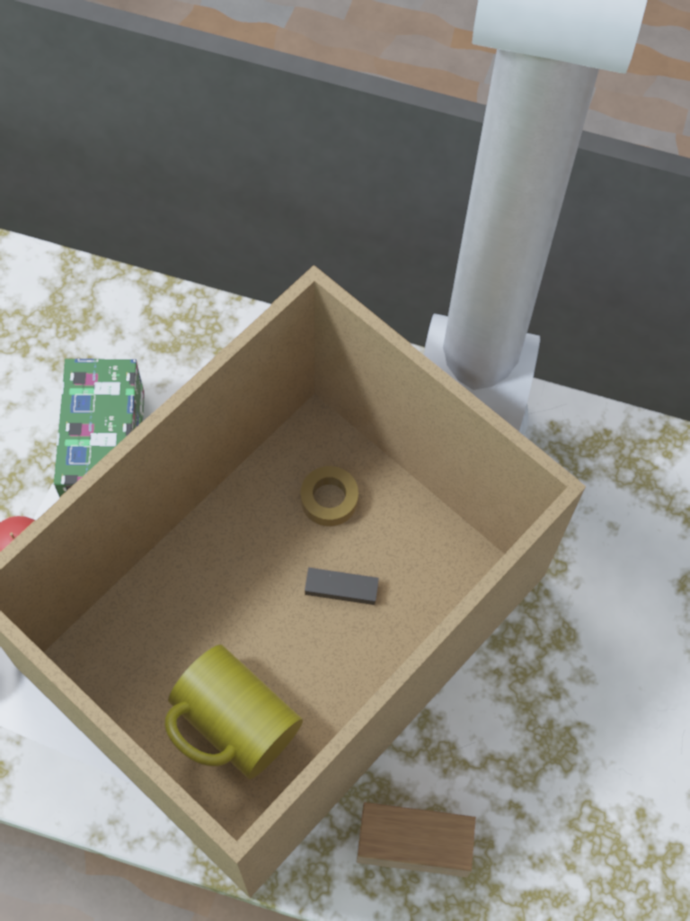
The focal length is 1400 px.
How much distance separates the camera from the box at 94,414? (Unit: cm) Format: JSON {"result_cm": 131}
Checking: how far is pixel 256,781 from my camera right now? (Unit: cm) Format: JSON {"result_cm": 124}
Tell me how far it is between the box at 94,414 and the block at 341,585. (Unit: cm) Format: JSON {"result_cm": 28}
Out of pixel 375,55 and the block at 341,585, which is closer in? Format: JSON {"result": "block at 341,585"}
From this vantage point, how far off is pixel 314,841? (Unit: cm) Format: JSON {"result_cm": 123}
